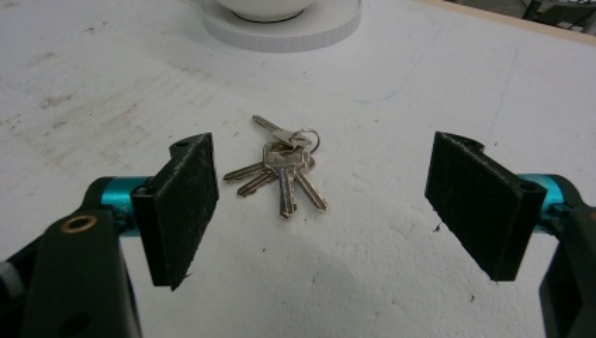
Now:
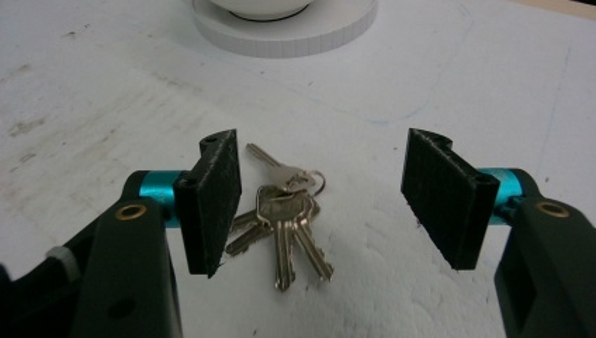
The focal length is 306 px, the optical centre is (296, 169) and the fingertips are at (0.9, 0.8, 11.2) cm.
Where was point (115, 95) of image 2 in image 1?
[135, 78]
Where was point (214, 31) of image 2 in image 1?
[221, 28]
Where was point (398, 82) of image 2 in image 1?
[378, 72]
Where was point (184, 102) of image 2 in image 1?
[197, 84]
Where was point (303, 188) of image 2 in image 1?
[301, 146]
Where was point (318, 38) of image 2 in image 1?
[311, 37]
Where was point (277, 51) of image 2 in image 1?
[276, 46]
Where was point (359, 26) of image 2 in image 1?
[346, 28]
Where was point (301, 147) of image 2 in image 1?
[298, 118]
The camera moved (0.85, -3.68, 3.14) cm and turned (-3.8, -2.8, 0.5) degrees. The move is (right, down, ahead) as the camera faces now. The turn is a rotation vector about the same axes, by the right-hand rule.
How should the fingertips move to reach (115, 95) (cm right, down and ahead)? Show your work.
Match in image 1: (135, 78)
Lens distortion: small
Corrected for the turn = (135, 78) rotated by (3.8, 2.8, -0.5) degrees = (150, 59)
Disparity in y = 59 - 95 = -36 px
Pixels from centre = 59 - 169 = -110 px
Depth = (focal length * move down - pixels from centre * move ahead) / disparity = (306 * (-3.68) - (-110) * 3.14) / (-36) = (-1126.08 - (-345.4)) / (-36) = -780.68 / (-36) = 21.7 cm
Right of the camera ~ -12.9 cm
Down from the camera ~ -5.4 cm
Offset = (right, down, depth) - fingertips = (-12.9, -5.4, 21.7) - (0.9, 0.8, 11.2) = (-13.8, -6.2, 10.5) cm
Between the fingers? no
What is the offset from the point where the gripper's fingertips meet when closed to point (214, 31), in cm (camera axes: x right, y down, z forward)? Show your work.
Match in image 1: (221, 28)
Lens distortion: small
Corrected for the turn = (221, 28) rotated by (3.8, 2.8, -0.5) degrees = (233, 5)
Disparity in y = 5 - 31 = -26 px
Pixels from centre = 5 - 169 = -164 px
Depth = (focal length * move down - pixels from centre * move ahead) / disparity = (306 * (-3.68) - (-164) * 3.14) / (-26) = (-1126.08 - (-514.96)) / (-26) = -611.12 / (-26) = 23.5 cm
Right of the camera = (x - centre x) * depth / focal length = (214 - 296) * 23.5 / 306 = -6.3 cm
Down from the camera = (y - centre y) * depth / focal length = (31 - 169) * 23.5 / 306 = -10.6 cm
Offset = (right, down, depth) - fingertips = (-6.3, -10.6, 23.5) - (0.9, 0.8, 11.2) = (-7.2, -11.4, 12.3) cm
Between the fingers? no
